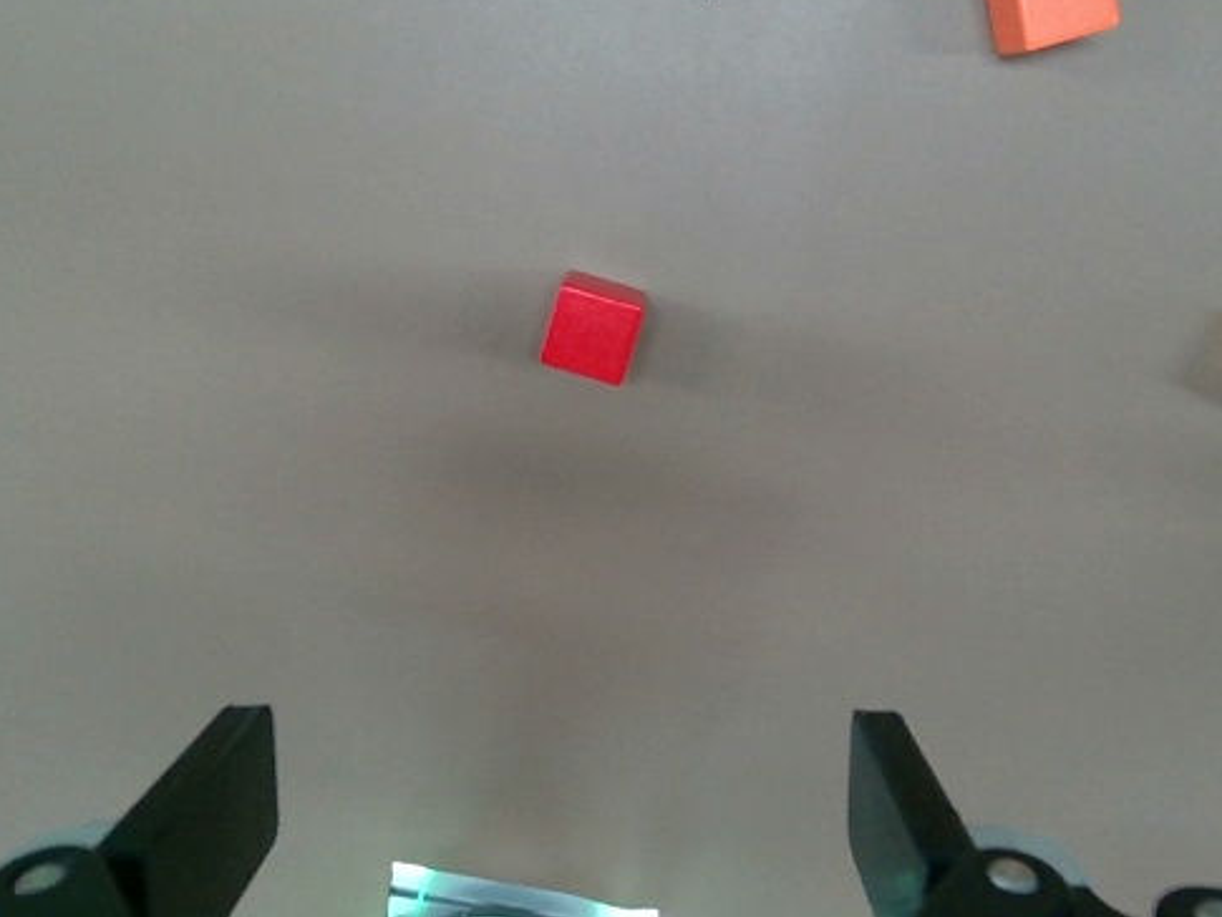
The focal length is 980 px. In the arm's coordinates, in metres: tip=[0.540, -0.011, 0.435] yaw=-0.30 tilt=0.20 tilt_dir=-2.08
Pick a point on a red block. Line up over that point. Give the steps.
Red block: at (595, 328)
Where the gripper would land: (639, 263)
Offset right in the image: about -0.024 m
Offset up in the image: about -0.030 m
Image right, in the arm's axes = (cos(yaw), sin(yaw)) = (cos(-0.30), sin(-0.30)) = (0.955, -0.296)
Image up, in the arm's axes = (-sin(yaw), cos(yaw)) = (0.296, 0.955)
Move = offset right * image right + offset up * image up = -0.024 * (0.955, -0.296) + (-0.030) * (0.296, 0.955) = (-0.032, -0.022) m
Goal = tip + move = (0.540, -0.011) + (-0.032, -0.022) = (0.508, -0.033) m
Distance to move = sqrt((-0.032)^2 + (-0.022)^2) = 0.039 m
Lined up before the move (within 0.02 m)? 0.039 >= 0.02, so no
